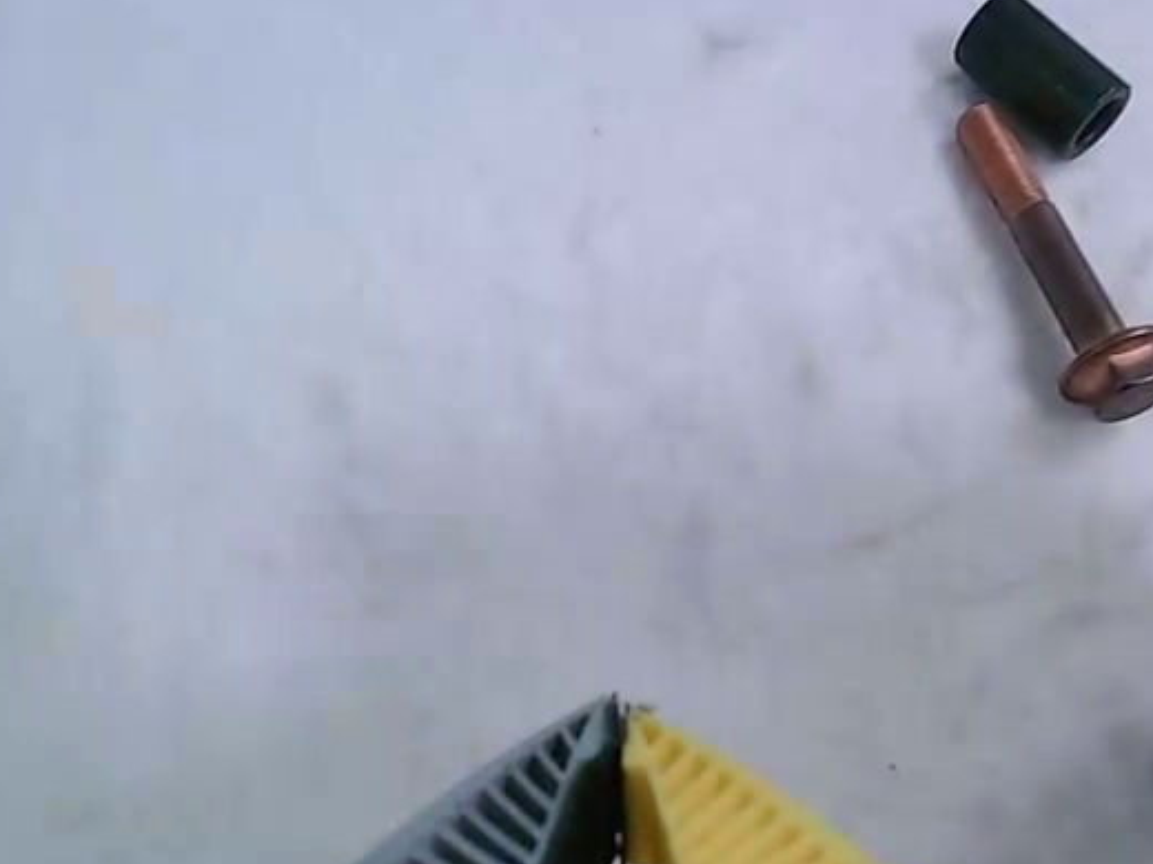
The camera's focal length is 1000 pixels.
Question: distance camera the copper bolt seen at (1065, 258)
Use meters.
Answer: approximately 0.19 meters

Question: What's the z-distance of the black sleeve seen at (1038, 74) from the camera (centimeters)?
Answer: approximately 20 centimeters

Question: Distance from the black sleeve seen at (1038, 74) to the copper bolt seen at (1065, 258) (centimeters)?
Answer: approximately 4 centimeters

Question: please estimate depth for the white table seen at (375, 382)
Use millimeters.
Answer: approximately 190 millimeters

